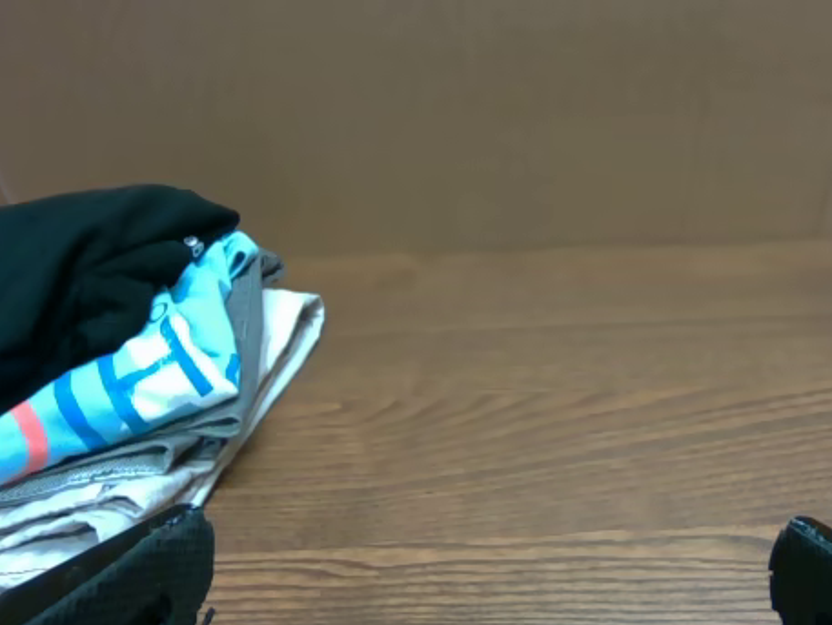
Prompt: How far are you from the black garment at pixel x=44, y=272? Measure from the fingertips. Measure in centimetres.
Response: 29.9 cm.

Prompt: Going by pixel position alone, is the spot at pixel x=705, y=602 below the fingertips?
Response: Yes.

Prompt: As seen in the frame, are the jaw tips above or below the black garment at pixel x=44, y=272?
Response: Below.

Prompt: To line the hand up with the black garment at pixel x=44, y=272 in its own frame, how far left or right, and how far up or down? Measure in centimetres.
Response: Left 22.2 cm; down 2.9 cm.

